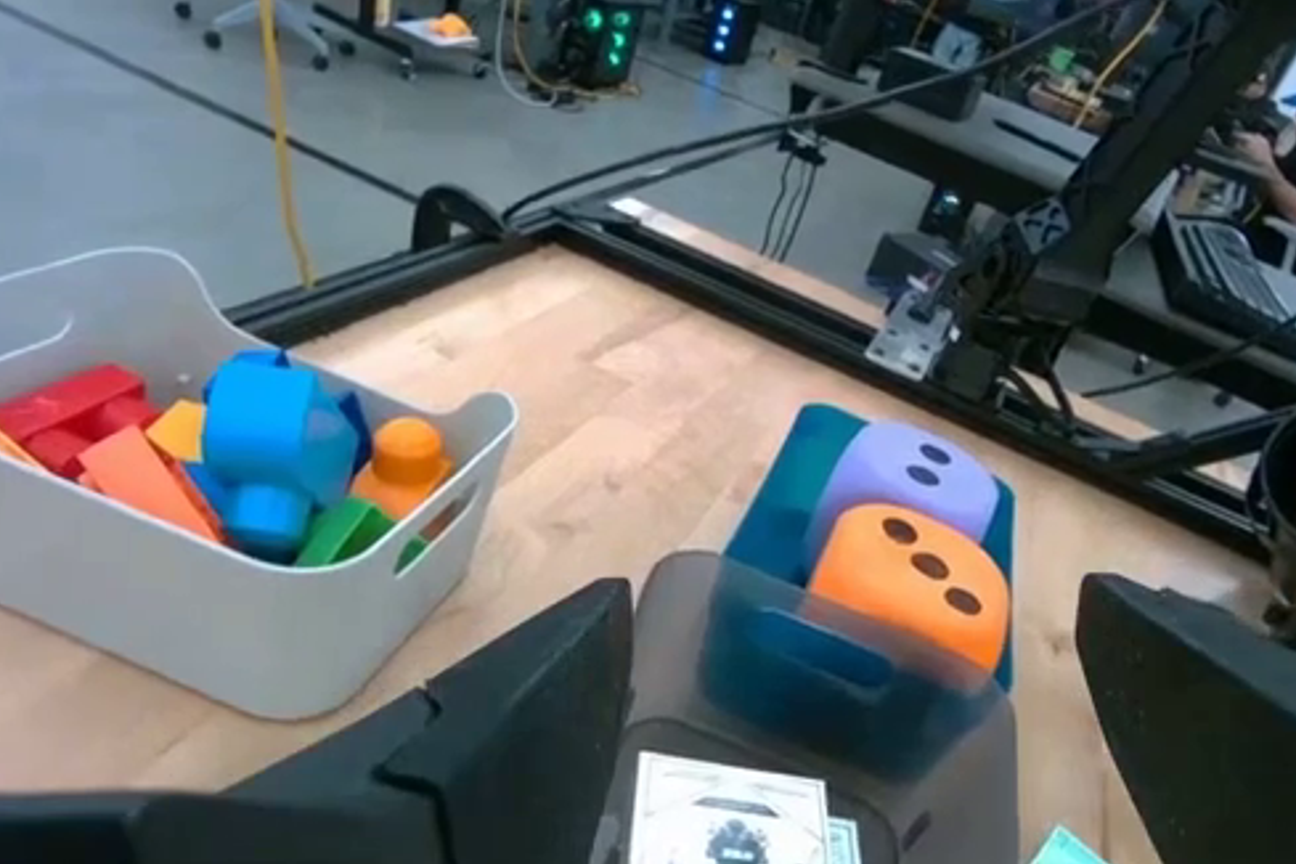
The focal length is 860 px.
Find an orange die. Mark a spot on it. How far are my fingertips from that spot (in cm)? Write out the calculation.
Where the fingertips would meet: pixel (849, 604), depth ≈ 11.0 cm
Orange die: pixel (902, 573), depth ≈ 34.8 cm
Forward = object depth - fingertip depth = 34.8 - 11.0 = 23.8 cm
Right of the fingertips ≈ 4.3 cm
Down from the fingertips ≈ 2.9 cm
Straight-line distance = sqrt(forward^2 + right^2 + down^2) = sqrt(23.8^2 + 4.3^2 + 2.9^2) = 24.4 cm
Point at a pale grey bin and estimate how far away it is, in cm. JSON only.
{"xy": [271, 634], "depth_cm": 27.0}
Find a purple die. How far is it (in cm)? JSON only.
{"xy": [902, 467], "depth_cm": 42.0}
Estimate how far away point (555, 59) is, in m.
4.523
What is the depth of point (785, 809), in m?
0.286
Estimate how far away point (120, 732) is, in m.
0.279
